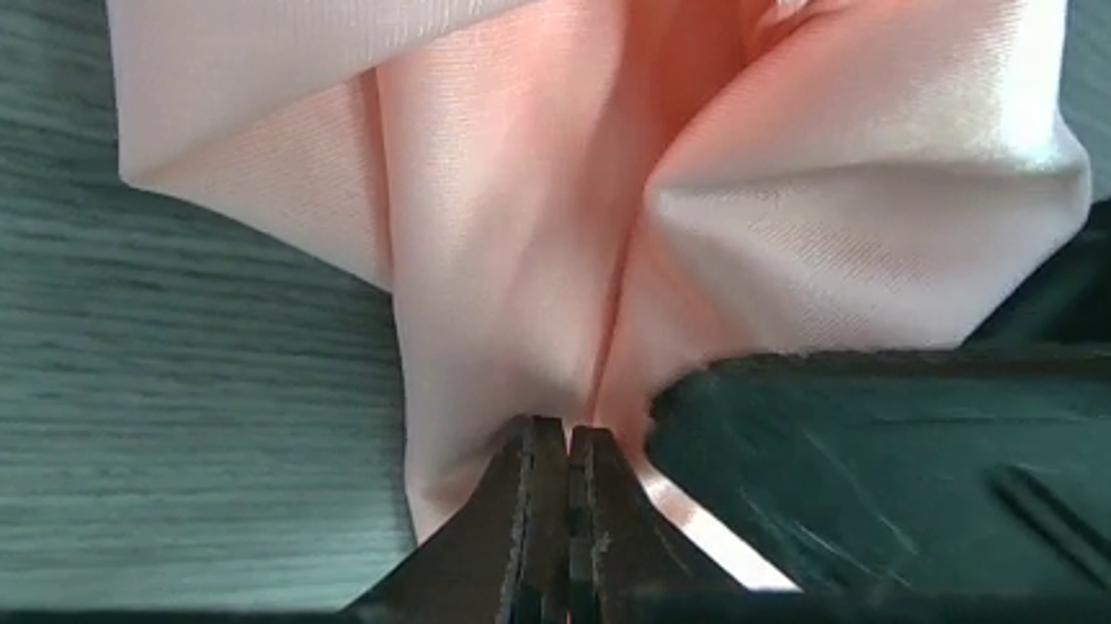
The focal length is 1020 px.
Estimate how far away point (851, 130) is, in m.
0.11
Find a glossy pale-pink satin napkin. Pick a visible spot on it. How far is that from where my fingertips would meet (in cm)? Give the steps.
Where the fingertips would meet: at (562, 444), depth ~ 14.9 cm
Glossy pale-pink satin napkin: at (625, 24), depth ~ 12.2 cm
Forward = object depth - fingertip depth = 12.2 - 14.9 = -2.7 cm
Right of the fingertips ~ 0.8 cm
Down from the fingertips ~ -5.4 cm
Total distance = sqrt(forward**2 + right**2 + down**2) = sqrt((-2.7)**2 + 0.8**2 + (-5.4)**2) = 6.1 cm
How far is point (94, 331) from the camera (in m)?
0.11
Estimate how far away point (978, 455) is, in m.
0.10
